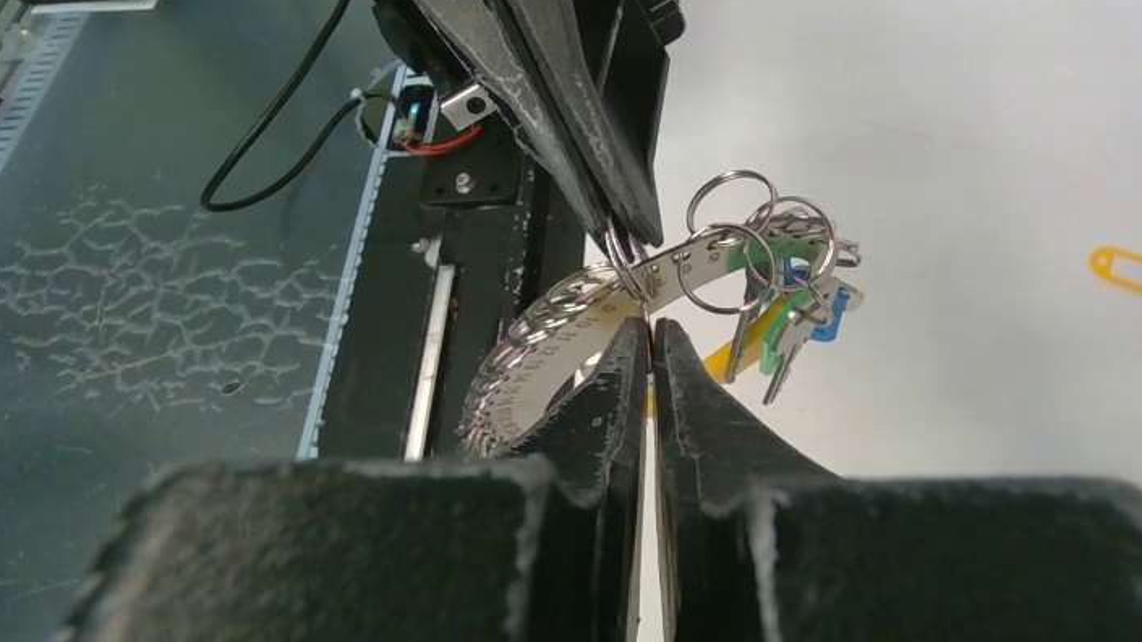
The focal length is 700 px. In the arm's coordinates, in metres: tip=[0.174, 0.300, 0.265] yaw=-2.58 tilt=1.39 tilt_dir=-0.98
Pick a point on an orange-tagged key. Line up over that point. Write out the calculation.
Orange-tagged key: at (1131, 269)
Going straight down, the gripper lands at: (731, 512)
Gap right in the picture ≈ 0.242 m
Gap up in the picture ≈ 0.130 m
Picture right, in the arm's axes = (cos(yaw), sin(yaw)) = (cos(-2.58), sin(-2.58)) = (-0.846, -0.533)
Picture up, in the arm's axes = (-sin(yaw), cos(yaw)) = (0.533, -0.846)
Move = gap right · picture right + gap up · picture up = 0.242 · (-0.846, -0.533) + 0.130 · (0.533, -0.846) = (-0.135, -0.239) m
Goal = tip + move = (0.174, 0.300) + (-0.135, -0.239) = (0.039, 0.061) m
Distance to move = √((-0.135)² + (-0.239)²) = 0.274 m
Already lined up (within 0.02 m)? 0.274 ≥ 0.02, so no
